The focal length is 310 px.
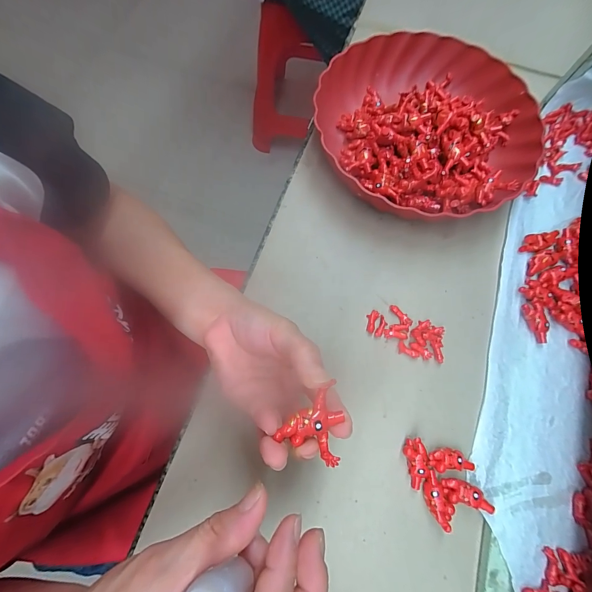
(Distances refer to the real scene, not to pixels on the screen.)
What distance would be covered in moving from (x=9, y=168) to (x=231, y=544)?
0.22 meters

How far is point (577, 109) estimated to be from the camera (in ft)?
1.21

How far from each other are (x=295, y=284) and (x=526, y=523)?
28.2 centimetres

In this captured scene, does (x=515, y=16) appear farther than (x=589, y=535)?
Yes

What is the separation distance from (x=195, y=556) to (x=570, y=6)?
2.992 ft

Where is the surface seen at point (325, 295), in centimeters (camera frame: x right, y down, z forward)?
(3.1, 0.0, 32.6)

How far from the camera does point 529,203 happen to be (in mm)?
347

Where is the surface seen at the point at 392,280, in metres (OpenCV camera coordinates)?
(0.103, -0.016, 0.330)

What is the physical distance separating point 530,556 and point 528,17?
2.690 ft

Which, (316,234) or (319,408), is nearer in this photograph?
(319,408)

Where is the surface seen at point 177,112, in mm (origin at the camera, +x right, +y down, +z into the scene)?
(-663, -1024, 1735)

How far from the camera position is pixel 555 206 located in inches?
13.40

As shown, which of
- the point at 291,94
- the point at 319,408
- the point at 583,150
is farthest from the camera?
the point at 291,94

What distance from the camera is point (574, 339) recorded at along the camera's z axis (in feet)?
0.96

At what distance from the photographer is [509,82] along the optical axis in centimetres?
35.5

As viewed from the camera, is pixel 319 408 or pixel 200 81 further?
pixel 200 81

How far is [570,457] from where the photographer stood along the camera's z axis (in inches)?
10.55

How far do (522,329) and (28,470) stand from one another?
410 mm

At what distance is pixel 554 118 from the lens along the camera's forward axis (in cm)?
36.4

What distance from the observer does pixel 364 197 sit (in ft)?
1.13

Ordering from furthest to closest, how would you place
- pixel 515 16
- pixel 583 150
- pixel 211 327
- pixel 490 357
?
pixel 515 16 > pixel 583 150 > pixel 490 357 > pixel 211 327

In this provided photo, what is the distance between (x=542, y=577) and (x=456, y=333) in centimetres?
19.6

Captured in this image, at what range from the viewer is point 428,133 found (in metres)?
0.33
